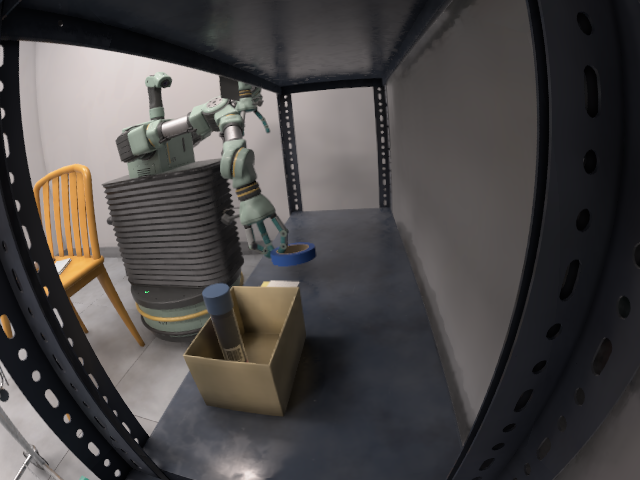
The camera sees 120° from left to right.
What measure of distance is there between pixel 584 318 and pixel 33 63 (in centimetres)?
368.0

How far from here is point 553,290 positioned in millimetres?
117

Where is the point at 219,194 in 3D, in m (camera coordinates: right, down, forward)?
(-0.394, -0.178, 1.145)

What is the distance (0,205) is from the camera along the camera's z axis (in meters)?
0.141

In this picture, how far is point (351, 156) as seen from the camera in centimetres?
177.4

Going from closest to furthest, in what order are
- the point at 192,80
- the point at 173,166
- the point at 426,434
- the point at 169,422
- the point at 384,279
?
the point at 426,434 < the point at 169,422 < the point at 384,279 < the point at 173,166 < the point at 192,80

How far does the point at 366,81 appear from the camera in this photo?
1102mm

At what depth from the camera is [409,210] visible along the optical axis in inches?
37.17

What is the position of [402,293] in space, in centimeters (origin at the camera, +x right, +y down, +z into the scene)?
(18.3, 11.8, 65.3)

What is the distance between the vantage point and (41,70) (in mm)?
1683

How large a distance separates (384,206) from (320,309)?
0.776 m

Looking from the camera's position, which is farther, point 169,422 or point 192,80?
point 192,80

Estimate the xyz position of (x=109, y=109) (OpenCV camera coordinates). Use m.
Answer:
(-1.605, -0.995, 1.797)

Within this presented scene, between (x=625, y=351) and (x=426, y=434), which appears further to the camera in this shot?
(x=426, y=434)

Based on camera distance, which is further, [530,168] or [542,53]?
[530,168]

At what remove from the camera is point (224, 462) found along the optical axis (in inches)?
11.95

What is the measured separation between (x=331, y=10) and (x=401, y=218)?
872mm

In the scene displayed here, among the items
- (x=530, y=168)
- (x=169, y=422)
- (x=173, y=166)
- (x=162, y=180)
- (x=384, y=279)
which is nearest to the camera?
(x=530, y=168)

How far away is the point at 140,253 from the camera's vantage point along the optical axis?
3.719ft

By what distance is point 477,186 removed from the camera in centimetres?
35.8

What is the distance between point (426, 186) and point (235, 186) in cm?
44.5

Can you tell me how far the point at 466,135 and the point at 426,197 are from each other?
12.20 inches

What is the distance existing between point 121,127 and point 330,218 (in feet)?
5.959
